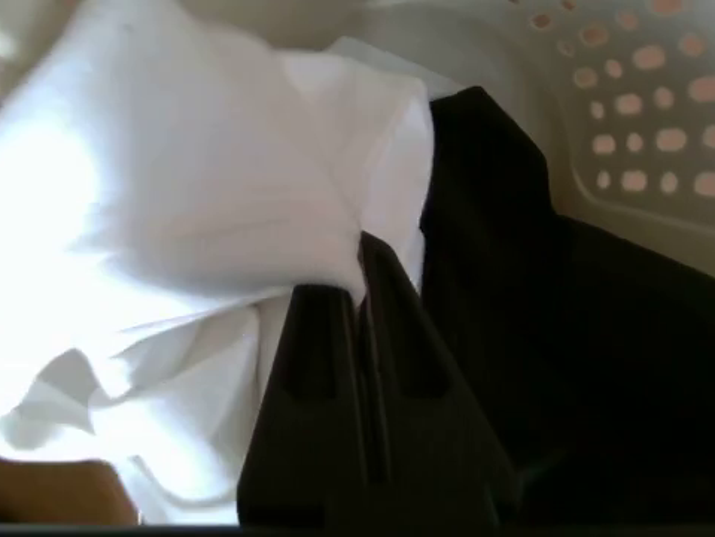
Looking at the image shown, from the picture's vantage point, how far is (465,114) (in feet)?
1.53

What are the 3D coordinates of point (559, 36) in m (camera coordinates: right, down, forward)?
(0.162, -0.187, 0.406)

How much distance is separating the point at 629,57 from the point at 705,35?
0.06 m

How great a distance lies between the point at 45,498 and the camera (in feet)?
1.70

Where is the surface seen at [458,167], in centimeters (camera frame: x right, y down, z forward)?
(9.3, -9.4, 46.5)

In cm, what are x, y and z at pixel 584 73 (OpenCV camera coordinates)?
(18.6, -16.1, 41.8)

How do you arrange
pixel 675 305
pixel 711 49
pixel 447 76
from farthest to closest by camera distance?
1. pixel 447 76
2. pixel 711 49
3. pixel 675 305

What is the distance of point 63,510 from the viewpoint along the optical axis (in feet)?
1.71

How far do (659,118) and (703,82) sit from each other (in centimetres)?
4.4

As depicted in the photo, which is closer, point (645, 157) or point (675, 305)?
point (675, 305)

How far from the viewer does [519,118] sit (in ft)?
1.57

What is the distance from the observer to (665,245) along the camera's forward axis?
15.47 inches

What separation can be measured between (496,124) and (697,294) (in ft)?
0.79

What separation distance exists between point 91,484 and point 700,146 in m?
0.65

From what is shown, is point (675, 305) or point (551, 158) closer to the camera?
point (675, 305)

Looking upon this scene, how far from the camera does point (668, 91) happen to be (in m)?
0.37

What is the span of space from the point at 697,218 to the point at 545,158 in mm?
139

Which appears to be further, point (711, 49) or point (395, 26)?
point (395, 26)

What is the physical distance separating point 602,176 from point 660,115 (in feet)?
0.25

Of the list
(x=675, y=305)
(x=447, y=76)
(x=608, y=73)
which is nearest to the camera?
(x=675, y=305)

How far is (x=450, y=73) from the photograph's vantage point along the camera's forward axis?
47.0cm

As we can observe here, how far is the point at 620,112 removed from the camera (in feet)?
1.35

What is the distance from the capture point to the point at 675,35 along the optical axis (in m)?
0.34
